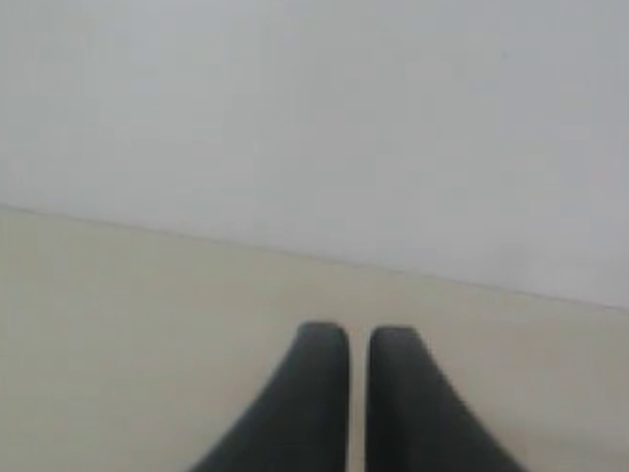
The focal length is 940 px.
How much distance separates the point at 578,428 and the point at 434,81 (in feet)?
0.784

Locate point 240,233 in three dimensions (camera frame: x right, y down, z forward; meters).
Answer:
(-0.053, -0.002, 0.683)

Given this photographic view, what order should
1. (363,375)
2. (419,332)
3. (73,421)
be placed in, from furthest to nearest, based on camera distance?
(419,332) > (73,421) > (363,375)

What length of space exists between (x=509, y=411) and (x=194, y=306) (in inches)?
8.11

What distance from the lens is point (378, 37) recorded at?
2.013 ft

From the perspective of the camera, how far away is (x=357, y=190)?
25.90 inches

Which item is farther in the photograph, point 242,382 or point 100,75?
point 100,75

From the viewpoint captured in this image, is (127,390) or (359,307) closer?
(127,390)

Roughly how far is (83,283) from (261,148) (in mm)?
147

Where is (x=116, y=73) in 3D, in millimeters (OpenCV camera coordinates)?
(-135, -111, 647)

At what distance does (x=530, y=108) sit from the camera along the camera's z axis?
2.030ft

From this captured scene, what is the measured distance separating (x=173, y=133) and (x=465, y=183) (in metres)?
0.205

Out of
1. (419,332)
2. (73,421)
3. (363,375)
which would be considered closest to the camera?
(363,375)

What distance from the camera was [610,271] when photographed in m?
0.658

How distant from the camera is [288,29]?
0.619m

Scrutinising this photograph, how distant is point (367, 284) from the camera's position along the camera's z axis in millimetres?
660

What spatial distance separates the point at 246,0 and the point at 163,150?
0.402ft

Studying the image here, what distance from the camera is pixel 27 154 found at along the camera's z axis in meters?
0.680

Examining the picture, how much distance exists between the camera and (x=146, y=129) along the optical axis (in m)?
0.660

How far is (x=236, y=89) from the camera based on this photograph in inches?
25.19

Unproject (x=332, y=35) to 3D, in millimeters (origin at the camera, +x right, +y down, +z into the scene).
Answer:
(12, -133, 617)

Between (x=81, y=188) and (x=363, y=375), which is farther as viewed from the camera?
(x=81, y=188)

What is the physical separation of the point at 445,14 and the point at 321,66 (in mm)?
90
